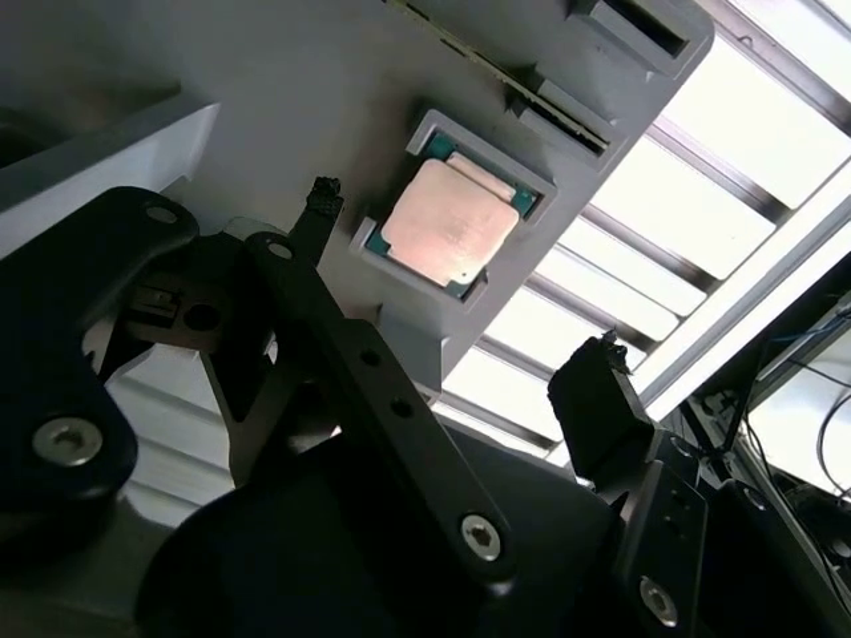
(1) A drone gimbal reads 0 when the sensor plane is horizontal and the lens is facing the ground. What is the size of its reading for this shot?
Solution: around 35 degrees
